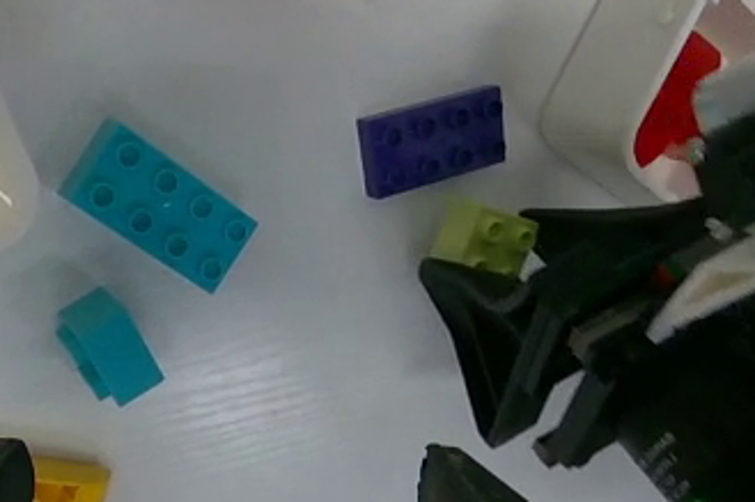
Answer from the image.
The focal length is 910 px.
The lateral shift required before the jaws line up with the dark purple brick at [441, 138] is 3 inches to the right.
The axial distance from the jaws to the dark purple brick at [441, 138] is 9 inches.
